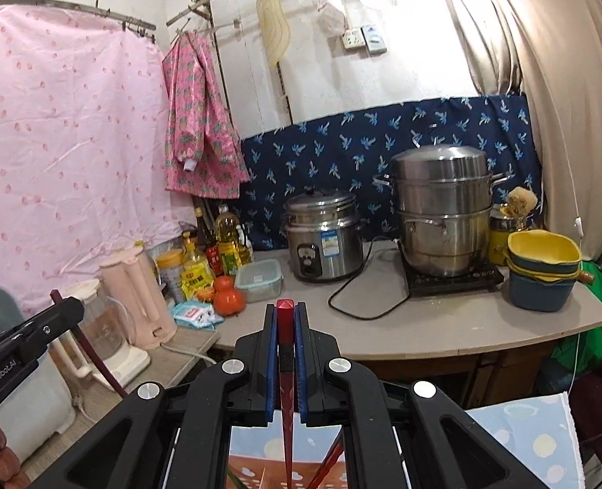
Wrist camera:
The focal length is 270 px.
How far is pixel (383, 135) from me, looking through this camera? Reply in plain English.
Pixel (383, 135) sits about 89.7 centimeters away.

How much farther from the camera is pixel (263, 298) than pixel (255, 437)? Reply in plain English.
About 42.0 centimeters further away.

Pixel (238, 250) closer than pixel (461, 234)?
no

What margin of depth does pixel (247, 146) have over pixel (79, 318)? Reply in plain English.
Just about 93.0 centimeters.

